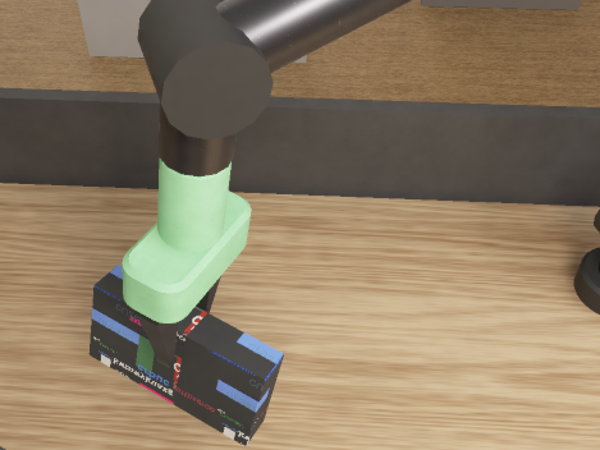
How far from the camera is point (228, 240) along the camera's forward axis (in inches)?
21.01

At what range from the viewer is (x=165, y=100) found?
396 mm

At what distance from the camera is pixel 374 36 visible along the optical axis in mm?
2722

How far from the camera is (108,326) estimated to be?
63.9 cm

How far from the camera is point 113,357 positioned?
65.8 cm

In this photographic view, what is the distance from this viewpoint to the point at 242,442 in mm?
634

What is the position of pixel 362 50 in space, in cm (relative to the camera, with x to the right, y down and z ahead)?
(22.5, -63.2, 265.6)

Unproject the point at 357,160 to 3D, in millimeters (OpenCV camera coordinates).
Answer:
(70, -79, 896)

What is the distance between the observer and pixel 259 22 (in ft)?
1.324

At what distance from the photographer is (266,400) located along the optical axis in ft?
2.058

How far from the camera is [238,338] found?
1.999 ft

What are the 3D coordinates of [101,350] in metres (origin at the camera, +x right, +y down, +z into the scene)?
(-0.179, 0.114, 0.661)
